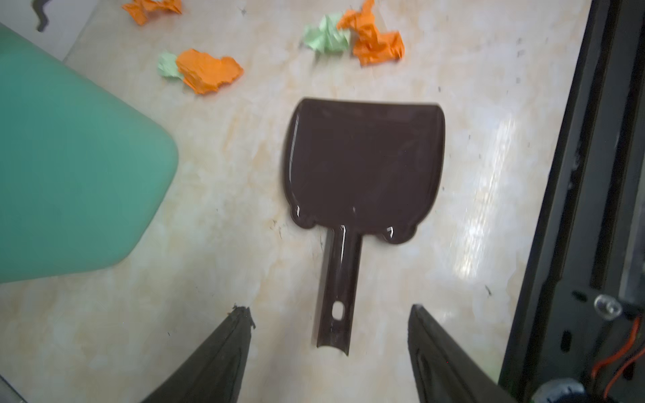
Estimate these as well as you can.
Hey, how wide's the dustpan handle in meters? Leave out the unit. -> 0.031
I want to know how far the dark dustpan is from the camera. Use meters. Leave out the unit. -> 0.248
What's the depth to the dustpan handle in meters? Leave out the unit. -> 0.219
